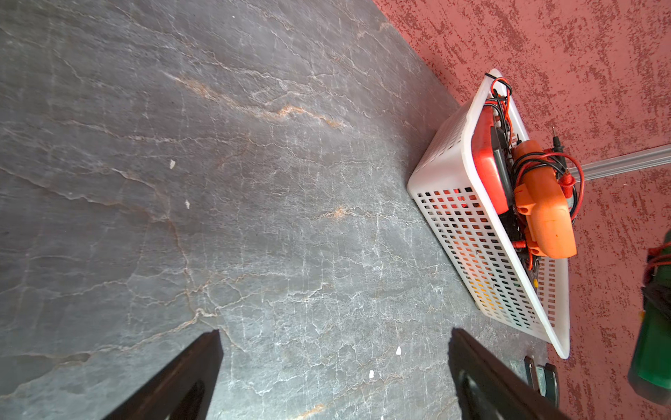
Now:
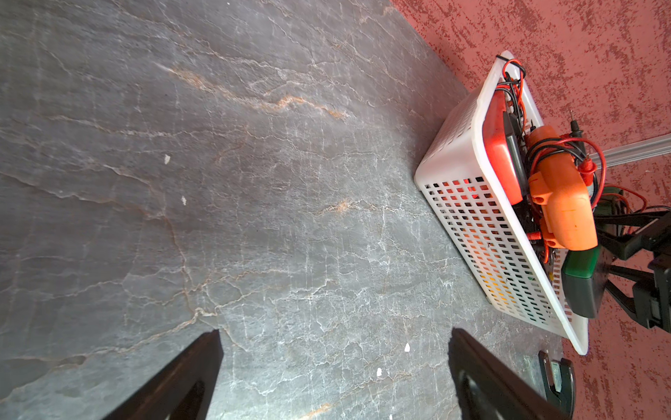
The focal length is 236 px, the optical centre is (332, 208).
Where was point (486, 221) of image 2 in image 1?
[475, 229]
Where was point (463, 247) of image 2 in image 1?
[453, 254]
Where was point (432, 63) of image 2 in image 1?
[425, 77]
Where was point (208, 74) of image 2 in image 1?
[213, 83]
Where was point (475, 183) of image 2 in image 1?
[464, 193]
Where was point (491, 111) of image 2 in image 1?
[480, 125]
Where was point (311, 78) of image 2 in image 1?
[310, 89]
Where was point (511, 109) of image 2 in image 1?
[498, 124]
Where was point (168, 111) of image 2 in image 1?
[174, 118]
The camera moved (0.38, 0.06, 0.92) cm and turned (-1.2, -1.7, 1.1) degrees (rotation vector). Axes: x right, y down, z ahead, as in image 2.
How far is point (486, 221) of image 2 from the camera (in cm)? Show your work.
Same point in image 1: (475, 229)
Lens distortion: small
Corrected for the turn = (475, 229) rotated by (1.2, 1.7, -1.1) degrees = (485, 222)
Shift in x = 485 - 486 = -1 px, too small to triangulate
Depth by eye: about 27.7 cm
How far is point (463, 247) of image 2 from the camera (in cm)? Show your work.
Same point in image 1: (453, 254)
Lens distortion: small
Corrected for the turn = (453, 254) rotated by (1.2, 1.7, -1.1) degrees = (462, 247)
Shift in x = 462 - 463 = -1 px, too small to triangulate
Depth by eye: about 34.5 cm
